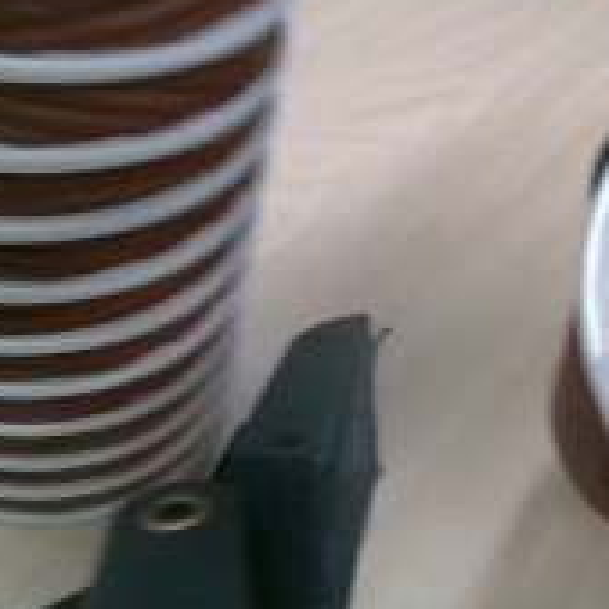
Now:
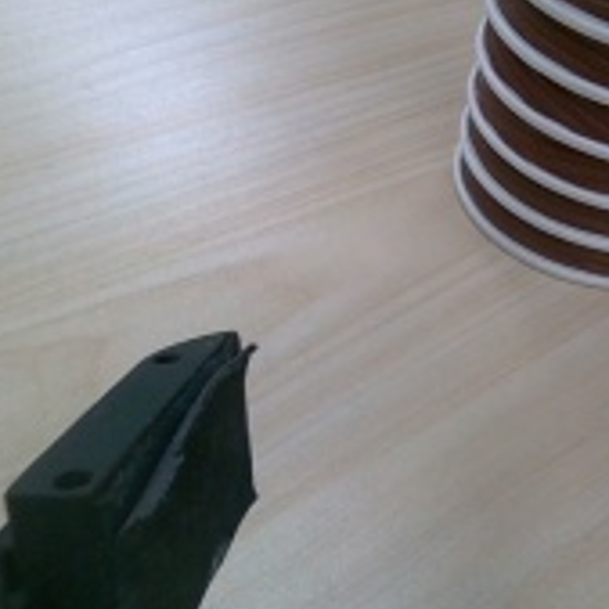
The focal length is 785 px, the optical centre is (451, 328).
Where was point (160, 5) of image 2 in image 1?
out of view
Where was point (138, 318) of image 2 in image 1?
out of view
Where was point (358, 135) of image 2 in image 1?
out of view
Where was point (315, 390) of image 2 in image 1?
out of view
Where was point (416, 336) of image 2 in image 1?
out of view
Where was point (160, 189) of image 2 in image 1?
out of view
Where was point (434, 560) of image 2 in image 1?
out of view
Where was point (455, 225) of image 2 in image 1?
out of view
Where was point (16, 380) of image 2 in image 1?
out of view
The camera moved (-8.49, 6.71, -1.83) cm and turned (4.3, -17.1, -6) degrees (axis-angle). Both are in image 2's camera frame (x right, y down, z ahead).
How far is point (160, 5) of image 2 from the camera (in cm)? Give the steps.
Same point in image 1: out of view, so can't triangulate
Estimated depth ≈ 28.8 cm
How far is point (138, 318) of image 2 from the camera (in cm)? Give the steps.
Same point in image 1: out of view, so can't triangulate
Estimated depth ≈ 19.5 cm
